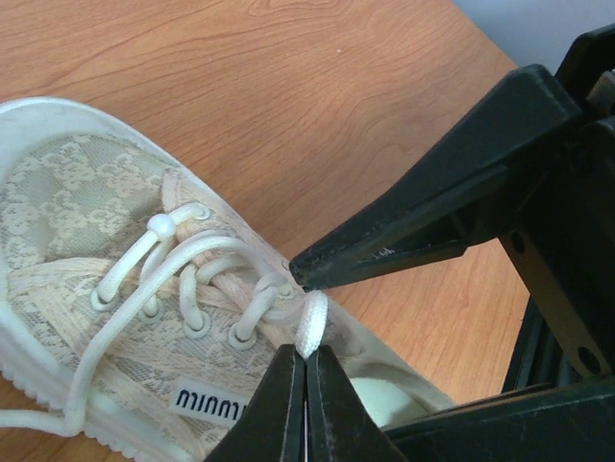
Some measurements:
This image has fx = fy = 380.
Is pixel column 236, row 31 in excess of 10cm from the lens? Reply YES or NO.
YES
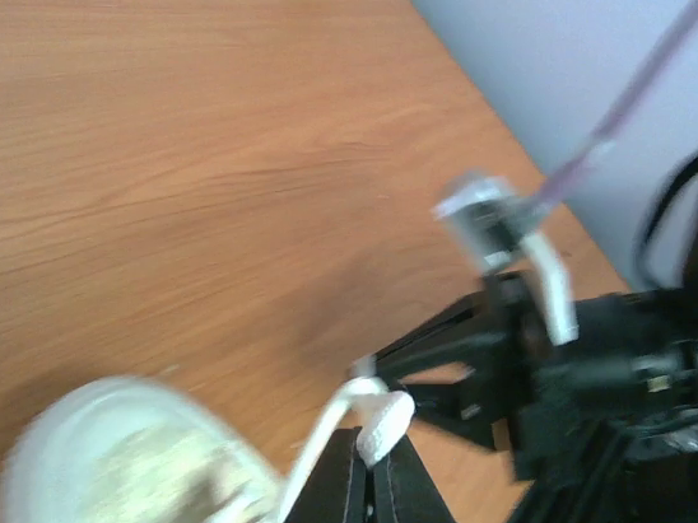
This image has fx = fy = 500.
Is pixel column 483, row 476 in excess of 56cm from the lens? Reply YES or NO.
NO
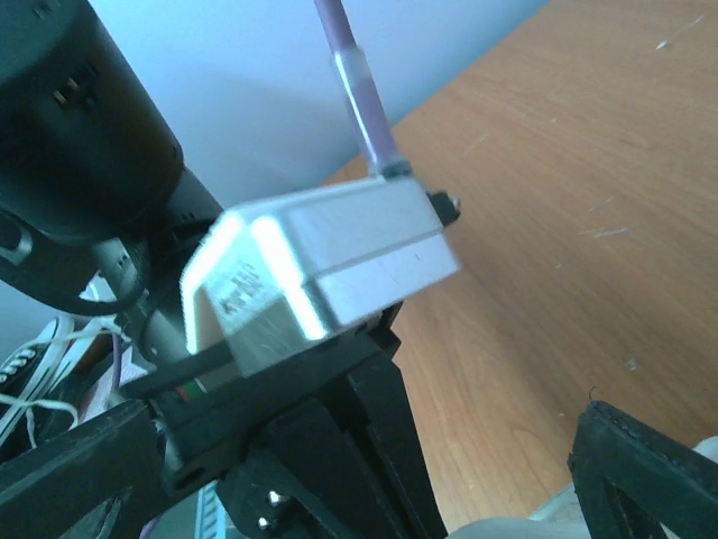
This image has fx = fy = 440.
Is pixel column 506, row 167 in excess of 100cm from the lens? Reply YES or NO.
NO
